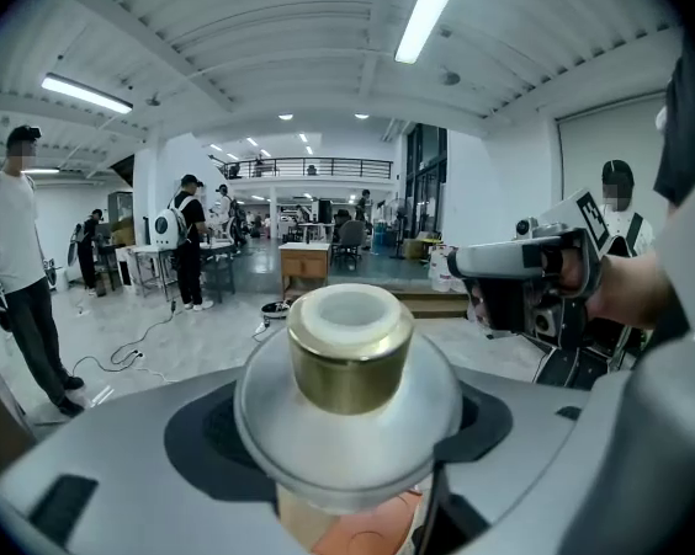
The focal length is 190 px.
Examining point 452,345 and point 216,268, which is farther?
point 216,268

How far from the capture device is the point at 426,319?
2.26 m

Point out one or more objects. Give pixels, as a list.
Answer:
- small container [349, 367]

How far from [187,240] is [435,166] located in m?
5.62

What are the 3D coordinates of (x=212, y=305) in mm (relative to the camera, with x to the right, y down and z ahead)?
(-1854, 408, 2220)

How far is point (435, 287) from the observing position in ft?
8.92

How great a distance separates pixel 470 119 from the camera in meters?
2.02

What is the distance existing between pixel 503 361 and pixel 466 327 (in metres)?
0.64

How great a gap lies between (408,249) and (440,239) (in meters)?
0.80

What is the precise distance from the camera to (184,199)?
5.461 feet

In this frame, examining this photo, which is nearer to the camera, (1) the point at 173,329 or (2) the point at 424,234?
(1) the point at 173,329

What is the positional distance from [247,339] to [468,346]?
2262 millimetres

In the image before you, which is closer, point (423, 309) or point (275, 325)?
point (275, 325)

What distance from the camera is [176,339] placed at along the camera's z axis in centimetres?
145.2

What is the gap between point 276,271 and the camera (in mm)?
2904

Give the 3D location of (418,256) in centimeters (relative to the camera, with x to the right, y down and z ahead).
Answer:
(172.4, -50.1, 436.1)

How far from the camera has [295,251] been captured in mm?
2275

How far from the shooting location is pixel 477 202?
266.8cm
